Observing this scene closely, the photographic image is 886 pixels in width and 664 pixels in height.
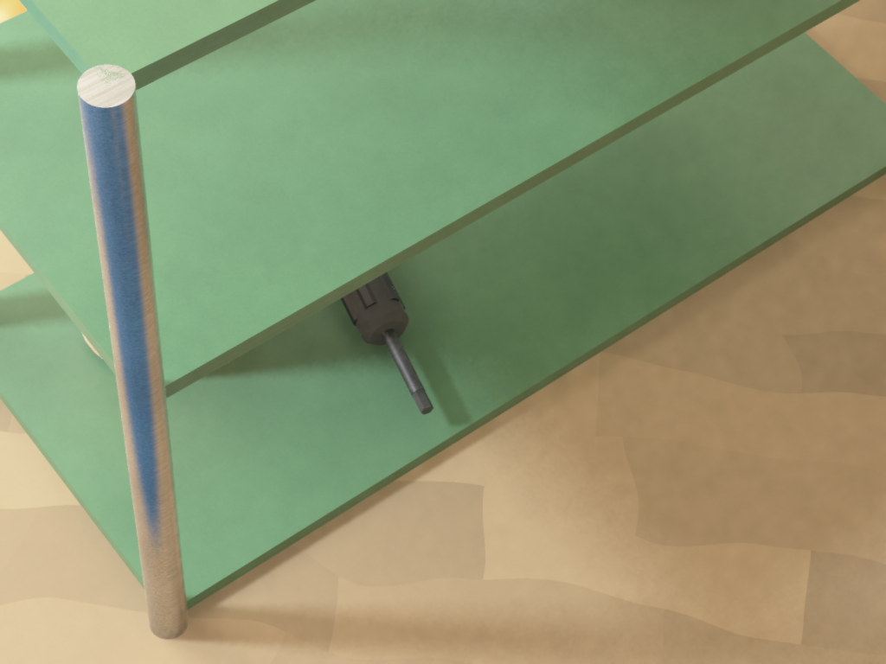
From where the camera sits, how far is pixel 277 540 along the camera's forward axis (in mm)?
875

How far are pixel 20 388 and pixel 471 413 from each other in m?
0.204

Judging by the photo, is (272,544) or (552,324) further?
(552,324)

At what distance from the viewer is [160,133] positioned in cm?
78.8

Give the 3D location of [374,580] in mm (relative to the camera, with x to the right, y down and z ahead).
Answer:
(-30, 108, 876)

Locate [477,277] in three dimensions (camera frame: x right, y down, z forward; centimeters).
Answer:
(1.6, -2.6, 96.3)

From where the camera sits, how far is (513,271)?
96.6 cm

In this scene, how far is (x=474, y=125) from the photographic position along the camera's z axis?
2.625 feet

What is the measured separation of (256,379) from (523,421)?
4.86 inches

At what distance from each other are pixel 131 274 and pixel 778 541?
0.372 meters

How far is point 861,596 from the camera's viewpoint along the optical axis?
885mm

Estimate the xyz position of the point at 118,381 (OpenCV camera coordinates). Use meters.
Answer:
(-0.112, 0.017, 0.701)

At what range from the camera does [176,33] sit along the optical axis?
59.6cm

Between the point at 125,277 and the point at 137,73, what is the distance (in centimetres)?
8.2

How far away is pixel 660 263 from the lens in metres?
0.974

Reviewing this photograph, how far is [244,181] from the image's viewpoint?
77.7 centimetres

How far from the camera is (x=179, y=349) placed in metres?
0.731

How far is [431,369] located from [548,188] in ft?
0.407

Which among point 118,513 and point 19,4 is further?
point 19,4

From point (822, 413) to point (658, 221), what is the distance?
0.126 metres
